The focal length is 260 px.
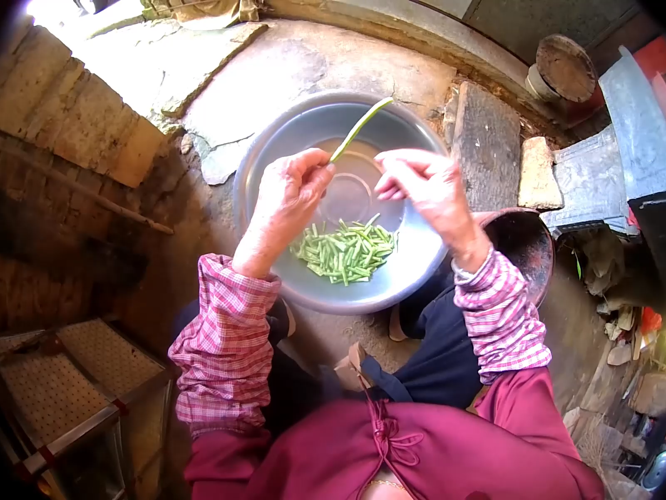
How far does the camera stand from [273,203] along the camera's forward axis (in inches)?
9.22

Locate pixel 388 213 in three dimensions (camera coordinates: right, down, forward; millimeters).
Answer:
(124, -81, 562)

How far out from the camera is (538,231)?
1.601ft

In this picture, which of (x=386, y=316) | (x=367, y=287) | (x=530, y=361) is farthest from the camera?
(x=386, y=316)

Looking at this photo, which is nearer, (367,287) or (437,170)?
(437,170)

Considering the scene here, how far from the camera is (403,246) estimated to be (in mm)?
556

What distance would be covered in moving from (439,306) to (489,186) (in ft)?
1.81

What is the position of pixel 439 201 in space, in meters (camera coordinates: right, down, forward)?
(0.109, -0.050, 0.245)

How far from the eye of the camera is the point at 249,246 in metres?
0.23

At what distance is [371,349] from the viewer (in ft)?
2.45

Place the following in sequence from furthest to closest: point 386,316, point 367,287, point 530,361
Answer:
point 386,316 > point 367,287 > point 530,361

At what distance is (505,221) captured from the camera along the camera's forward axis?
62.2 cm

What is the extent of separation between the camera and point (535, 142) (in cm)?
68.0

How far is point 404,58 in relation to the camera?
0.83 m

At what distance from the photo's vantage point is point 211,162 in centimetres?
76.2

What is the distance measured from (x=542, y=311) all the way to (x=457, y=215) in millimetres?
948

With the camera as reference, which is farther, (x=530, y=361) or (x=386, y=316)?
(x=386, y=316)

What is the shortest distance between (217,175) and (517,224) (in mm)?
915

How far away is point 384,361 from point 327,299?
40.8 centimetres

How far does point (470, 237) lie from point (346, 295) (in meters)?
0.29

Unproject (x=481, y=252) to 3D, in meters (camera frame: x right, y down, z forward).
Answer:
(0.162, 0.002, 0.247)

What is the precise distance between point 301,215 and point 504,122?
0.94 meters
